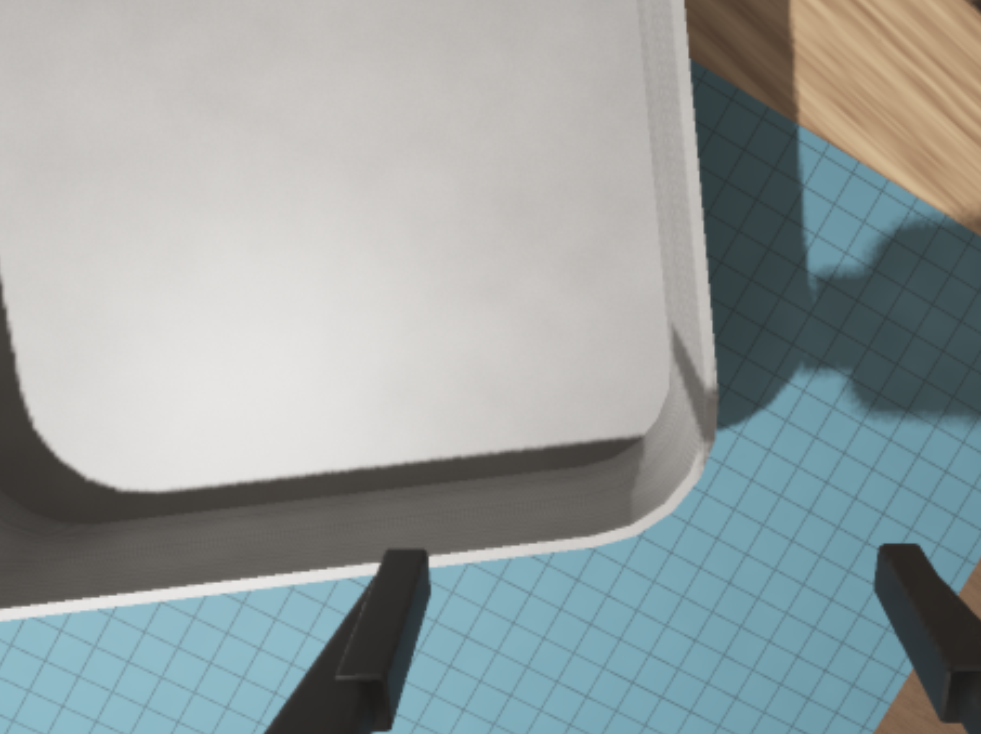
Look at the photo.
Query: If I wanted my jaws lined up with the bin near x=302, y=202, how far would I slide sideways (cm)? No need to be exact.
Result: Best guess: 10 cm to the left.
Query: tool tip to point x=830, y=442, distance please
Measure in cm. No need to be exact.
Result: Distance is 15 cm.
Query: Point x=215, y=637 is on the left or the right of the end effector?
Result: I'm going with left.
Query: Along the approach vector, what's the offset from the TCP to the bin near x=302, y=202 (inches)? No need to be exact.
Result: 5 in.
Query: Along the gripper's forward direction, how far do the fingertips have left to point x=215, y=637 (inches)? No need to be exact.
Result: 4 in from the fingertips.
